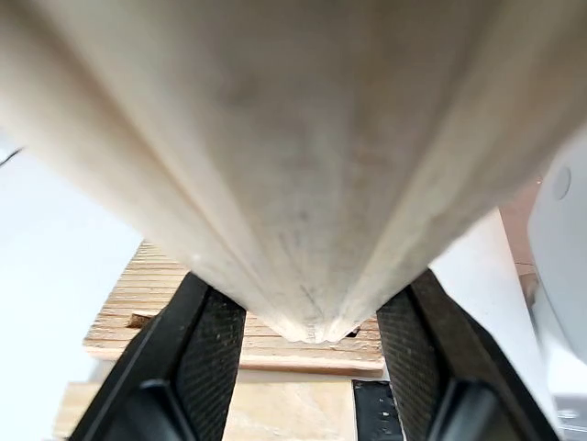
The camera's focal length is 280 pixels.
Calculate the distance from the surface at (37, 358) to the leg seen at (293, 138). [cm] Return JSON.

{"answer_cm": 33.2}

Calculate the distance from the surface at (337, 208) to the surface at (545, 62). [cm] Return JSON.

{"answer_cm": 3.2}

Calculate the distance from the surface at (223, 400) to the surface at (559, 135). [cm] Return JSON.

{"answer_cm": 8.7}

